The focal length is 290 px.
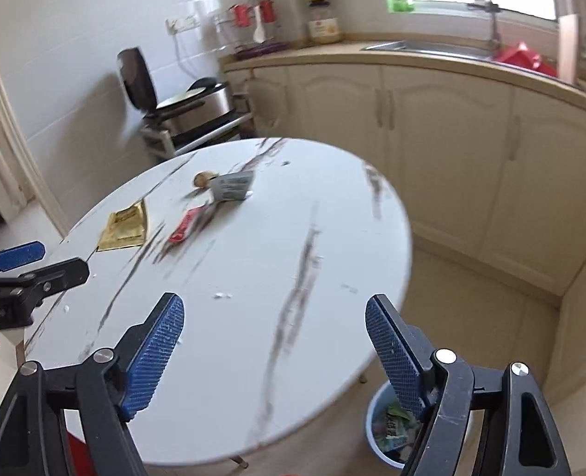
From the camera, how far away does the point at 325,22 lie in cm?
112.9

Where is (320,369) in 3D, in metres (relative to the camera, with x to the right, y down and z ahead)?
(0.022, 0.099, 0.198)

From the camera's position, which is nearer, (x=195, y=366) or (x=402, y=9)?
(x=195, y=366)

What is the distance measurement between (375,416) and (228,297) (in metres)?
0.594

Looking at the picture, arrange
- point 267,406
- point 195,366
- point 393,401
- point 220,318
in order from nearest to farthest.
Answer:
point 267,406, point 195,366, point 220,318, point 393,401

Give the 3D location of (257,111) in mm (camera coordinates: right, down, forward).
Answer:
(-162, -594, 1240)

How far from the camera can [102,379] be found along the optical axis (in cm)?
5.9

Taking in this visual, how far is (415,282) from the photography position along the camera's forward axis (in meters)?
1.054

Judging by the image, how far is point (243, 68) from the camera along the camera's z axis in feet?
3.771

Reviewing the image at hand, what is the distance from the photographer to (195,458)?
0.151 metres

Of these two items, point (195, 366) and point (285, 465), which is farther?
point (285, 465)

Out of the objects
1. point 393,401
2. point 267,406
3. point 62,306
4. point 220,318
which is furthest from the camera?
point 393,401

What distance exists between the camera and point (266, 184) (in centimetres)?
40.7

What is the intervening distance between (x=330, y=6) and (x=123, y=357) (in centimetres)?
166.9

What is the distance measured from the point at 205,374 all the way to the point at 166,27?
54.91 inches

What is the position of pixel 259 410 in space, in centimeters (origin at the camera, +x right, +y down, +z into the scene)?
(-2.2, 12.6, 17.9)

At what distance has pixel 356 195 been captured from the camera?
1.151 ft

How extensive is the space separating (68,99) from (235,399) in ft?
4.140

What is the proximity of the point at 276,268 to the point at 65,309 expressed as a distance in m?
0.286

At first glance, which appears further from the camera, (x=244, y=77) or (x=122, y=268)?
(x=244, y=77)

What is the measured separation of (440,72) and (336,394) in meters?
0.864

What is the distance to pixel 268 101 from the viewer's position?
1.176 m

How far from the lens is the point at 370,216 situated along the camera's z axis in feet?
1.038
